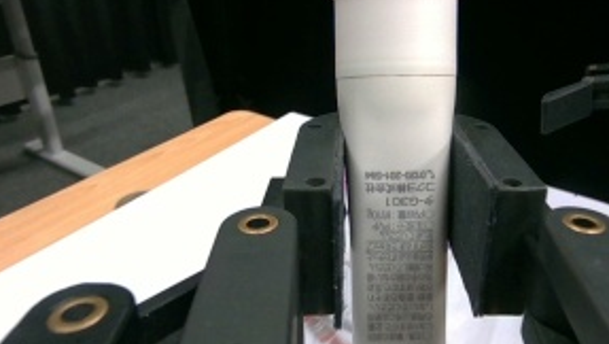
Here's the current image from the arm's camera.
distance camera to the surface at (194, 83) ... 1580 mm.
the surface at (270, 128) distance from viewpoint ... 609 mm.
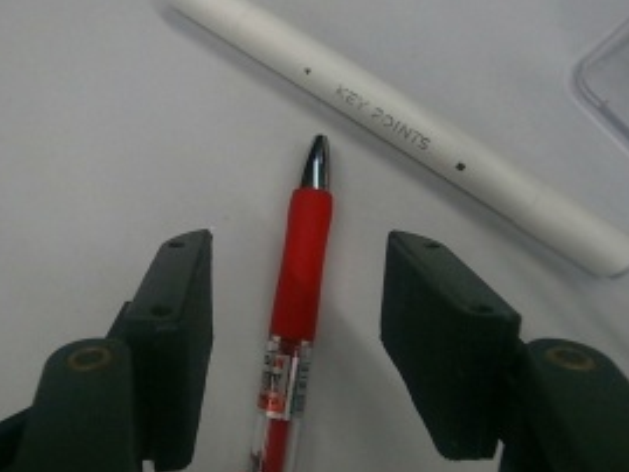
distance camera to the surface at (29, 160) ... 140 mm.
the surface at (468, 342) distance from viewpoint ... 71 mm.
